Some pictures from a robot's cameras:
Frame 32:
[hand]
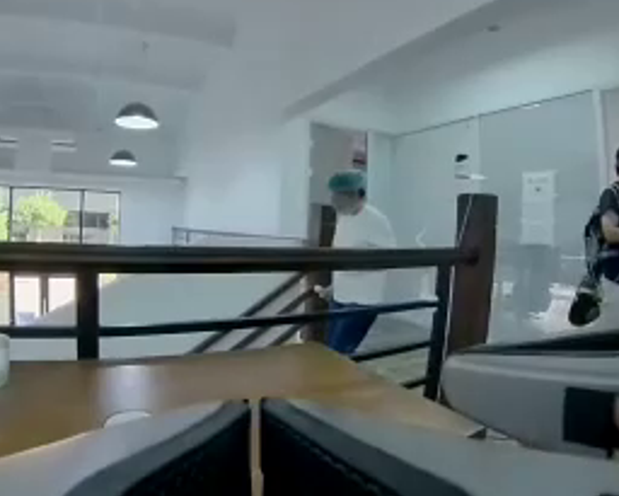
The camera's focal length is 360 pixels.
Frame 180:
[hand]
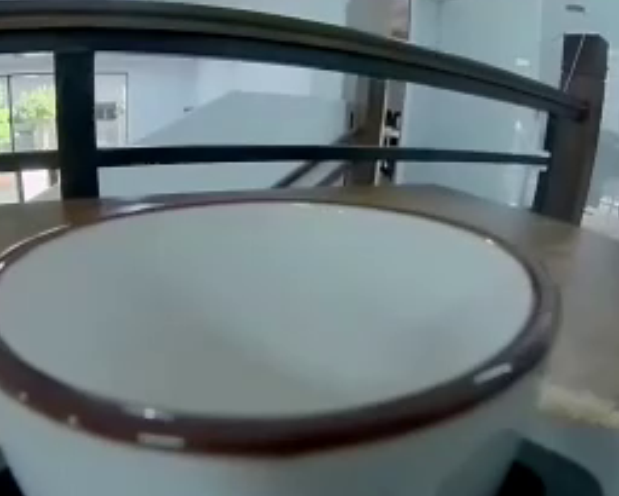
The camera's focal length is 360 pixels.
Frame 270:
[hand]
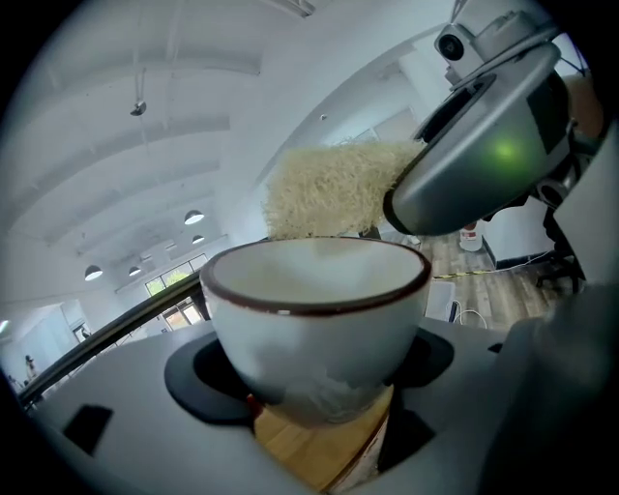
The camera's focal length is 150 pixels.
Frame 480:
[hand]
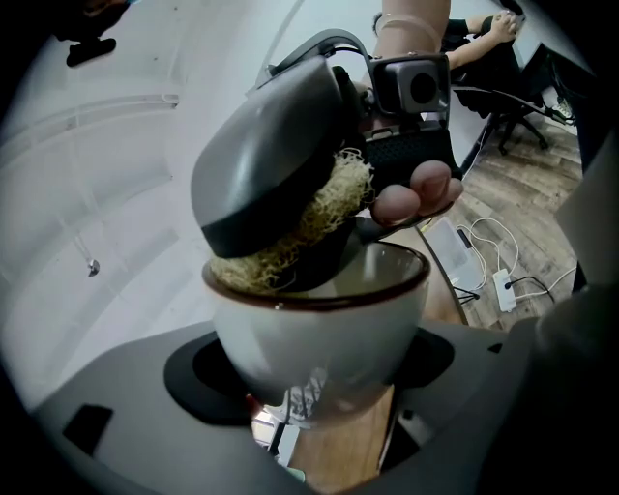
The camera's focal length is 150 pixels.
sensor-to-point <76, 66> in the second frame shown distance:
0.43 m.
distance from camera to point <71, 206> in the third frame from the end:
0.41 m.
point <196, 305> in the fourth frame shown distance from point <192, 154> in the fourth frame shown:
4.30 m.
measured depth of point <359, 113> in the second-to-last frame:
2.64 m.
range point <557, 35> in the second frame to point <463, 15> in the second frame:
1.14 m.
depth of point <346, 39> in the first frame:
2.56 m.
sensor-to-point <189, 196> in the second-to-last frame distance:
3.65 m.
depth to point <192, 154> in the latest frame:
1.65 m.
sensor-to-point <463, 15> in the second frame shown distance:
3.67 m.
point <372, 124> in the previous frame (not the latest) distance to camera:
2.69 m.
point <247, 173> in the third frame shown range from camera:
2.87 m.
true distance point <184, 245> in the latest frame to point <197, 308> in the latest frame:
2.34 m.
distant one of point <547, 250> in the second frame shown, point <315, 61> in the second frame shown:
Point <315, 61> in the second frame shown.
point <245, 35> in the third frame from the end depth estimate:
0.54 m.
